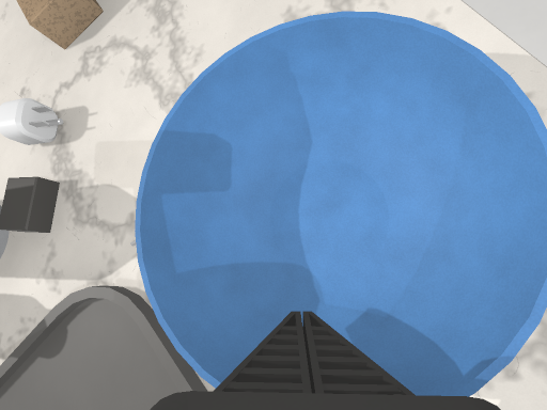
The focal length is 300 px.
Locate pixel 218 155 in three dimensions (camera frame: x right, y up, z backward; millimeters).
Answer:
(-33, 29, -181)

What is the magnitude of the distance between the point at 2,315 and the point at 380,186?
0.997 feet

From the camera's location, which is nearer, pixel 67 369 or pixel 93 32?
pixel 67 369

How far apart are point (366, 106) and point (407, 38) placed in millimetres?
40

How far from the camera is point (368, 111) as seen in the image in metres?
0.168

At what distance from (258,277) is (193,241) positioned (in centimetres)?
4.2

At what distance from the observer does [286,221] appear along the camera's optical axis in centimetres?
18.4

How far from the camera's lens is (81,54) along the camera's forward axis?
10.86 inches

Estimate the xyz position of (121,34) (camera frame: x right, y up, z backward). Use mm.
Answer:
(-133, 148, -265)

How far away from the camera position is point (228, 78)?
6.30 inches

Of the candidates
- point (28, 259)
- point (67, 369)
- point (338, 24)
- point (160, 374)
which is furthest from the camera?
point (28, 259)

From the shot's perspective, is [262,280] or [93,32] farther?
[93,32]

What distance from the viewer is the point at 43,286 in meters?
0.238

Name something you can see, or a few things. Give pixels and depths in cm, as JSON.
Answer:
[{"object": "block", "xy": [29, 204], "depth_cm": 23.1}, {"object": "bowl", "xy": [350, 202], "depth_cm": 17.5}, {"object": "charger", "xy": [28, 123], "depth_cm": 24.1}]

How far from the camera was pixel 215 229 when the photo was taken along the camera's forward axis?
0.180 meters

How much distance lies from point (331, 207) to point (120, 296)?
0.489 ft

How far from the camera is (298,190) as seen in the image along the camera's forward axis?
0.186 meters

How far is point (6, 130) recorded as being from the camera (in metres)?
0.240
